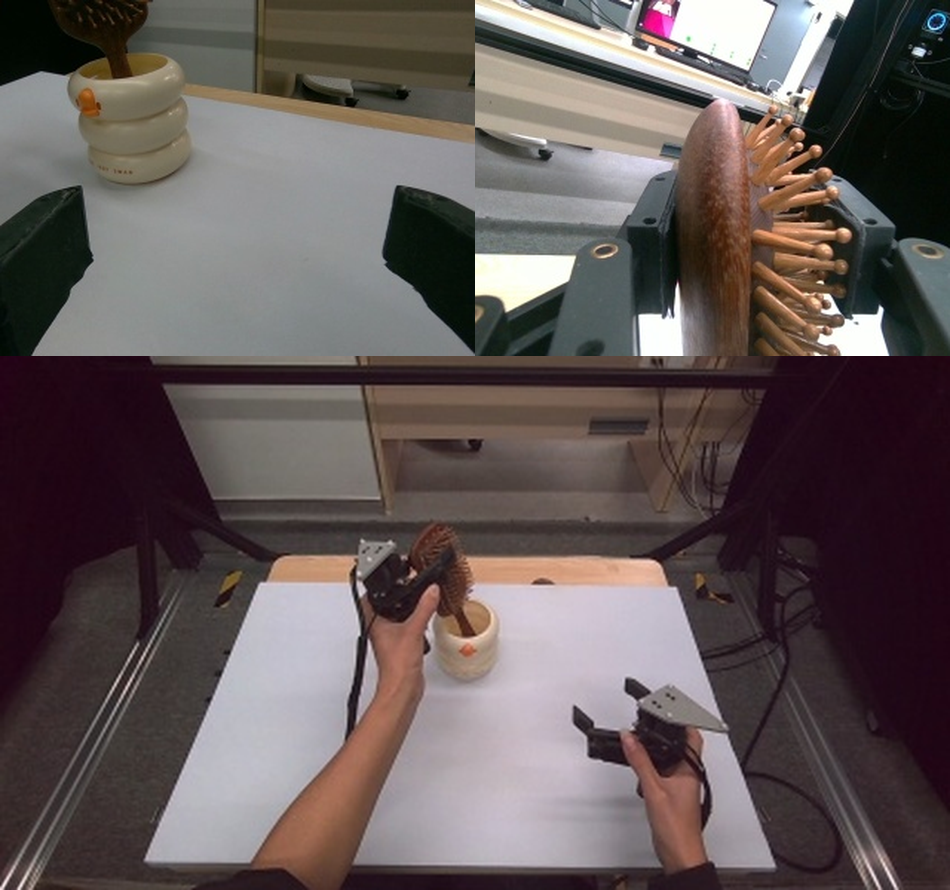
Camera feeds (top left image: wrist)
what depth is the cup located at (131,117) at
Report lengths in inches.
10.1in

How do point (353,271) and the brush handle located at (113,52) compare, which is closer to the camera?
Point (353,271)

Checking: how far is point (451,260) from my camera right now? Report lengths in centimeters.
7.7cm

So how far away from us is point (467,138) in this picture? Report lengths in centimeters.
38.8cm

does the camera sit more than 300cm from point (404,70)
Nope

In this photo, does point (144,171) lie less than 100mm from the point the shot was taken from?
Nope

